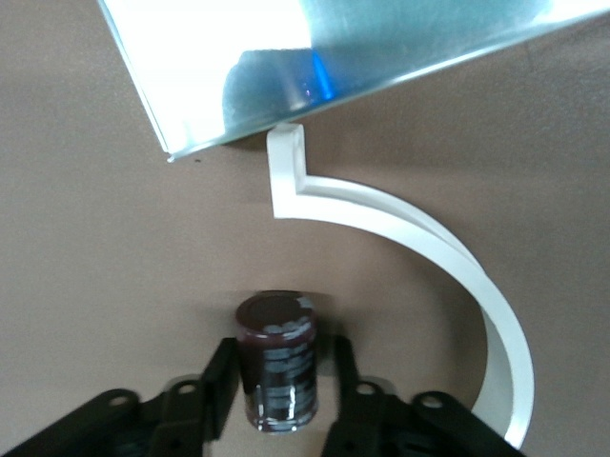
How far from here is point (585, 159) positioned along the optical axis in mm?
120

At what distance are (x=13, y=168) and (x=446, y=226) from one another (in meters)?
0.167

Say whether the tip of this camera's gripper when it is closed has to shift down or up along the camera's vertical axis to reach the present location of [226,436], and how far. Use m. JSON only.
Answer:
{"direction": "down", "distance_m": 0.039}

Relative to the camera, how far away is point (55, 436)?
0.312ft

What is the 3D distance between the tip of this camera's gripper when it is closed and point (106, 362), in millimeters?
86

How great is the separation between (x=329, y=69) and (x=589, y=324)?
0.451 feet

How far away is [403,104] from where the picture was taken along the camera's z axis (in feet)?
0.396

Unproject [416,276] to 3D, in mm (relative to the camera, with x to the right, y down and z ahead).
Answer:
(41, 17, 141)

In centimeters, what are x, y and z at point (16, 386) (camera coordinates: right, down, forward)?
(-14.7, 7.8, 18.5)

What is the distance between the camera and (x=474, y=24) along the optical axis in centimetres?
7.8

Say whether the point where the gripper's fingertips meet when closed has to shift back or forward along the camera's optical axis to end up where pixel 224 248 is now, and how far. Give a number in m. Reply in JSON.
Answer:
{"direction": "back", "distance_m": 0.018}

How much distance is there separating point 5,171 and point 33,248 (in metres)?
0.033

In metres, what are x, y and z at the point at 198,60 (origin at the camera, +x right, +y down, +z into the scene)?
(-0.026, -0.040, 0.086)

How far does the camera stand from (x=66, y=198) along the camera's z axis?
0.146 metres

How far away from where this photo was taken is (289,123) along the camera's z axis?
115 millimetres

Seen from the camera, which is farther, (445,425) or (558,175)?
(558,175)

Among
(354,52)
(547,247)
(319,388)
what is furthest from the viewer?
(319,388)

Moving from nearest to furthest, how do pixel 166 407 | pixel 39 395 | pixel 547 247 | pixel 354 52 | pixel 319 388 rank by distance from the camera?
pixel 354 52
pixel 166 407
pixel 547 247
pixel 319 388
pixel 39 395

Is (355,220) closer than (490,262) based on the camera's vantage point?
Yes

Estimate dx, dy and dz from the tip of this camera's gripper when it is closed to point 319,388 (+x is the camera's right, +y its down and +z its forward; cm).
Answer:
(1.6, 0.8, 0.1)

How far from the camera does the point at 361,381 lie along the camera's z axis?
0.122 metres

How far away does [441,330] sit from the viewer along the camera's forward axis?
0.148 metres

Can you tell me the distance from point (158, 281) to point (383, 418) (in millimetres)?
103

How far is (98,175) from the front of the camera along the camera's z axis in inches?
5.55

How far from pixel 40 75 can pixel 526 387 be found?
202 mm
